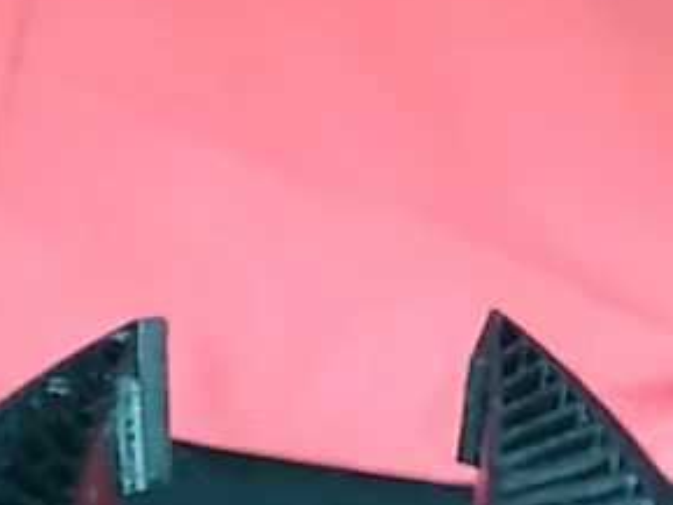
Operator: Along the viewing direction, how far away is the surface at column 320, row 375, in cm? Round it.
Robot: About 22 centimetres.
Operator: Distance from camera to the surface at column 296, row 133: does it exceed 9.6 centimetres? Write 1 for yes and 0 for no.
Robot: 1
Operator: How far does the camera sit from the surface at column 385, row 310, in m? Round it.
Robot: About 0.22 metres.
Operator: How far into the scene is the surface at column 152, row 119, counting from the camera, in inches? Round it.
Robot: About 8 inches.
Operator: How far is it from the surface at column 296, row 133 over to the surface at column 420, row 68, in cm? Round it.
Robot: About 3 centimetres.
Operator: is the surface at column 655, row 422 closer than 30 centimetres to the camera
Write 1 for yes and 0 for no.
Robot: 1
